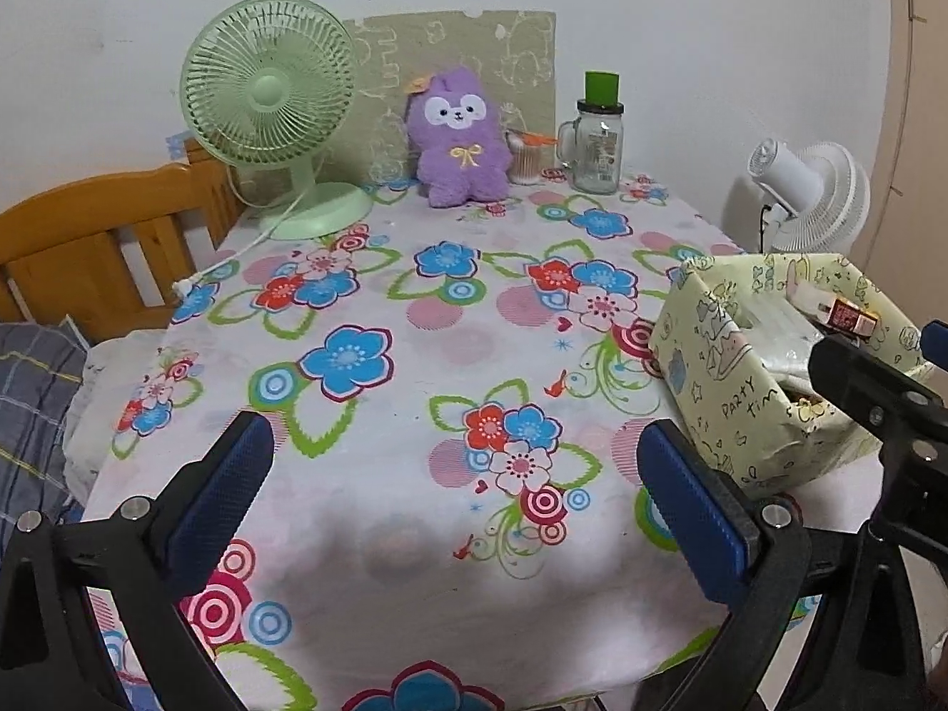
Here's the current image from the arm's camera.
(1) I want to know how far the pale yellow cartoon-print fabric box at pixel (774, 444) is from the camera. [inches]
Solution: The depth is 6.9 in.
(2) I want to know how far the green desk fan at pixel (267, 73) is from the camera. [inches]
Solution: The depth is 16.2 in.
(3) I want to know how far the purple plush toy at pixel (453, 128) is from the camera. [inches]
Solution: The depth is 23.6 in.
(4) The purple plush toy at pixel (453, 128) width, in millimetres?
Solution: About 130 mm across.
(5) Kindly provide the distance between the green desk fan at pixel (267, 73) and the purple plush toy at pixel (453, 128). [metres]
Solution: 0.279 m
